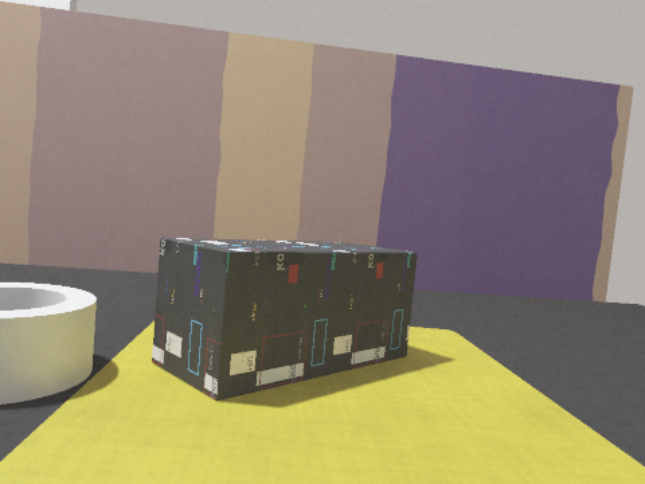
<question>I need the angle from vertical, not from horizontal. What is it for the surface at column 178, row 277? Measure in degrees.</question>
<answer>0</answer>
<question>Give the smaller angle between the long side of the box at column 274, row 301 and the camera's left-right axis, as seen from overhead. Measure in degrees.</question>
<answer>47</answer>
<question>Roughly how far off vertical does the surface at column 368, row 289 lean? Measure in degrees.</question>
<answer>0</answer>
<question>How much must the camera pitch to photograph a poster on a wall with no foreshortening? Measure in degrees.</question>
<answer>4</answer>
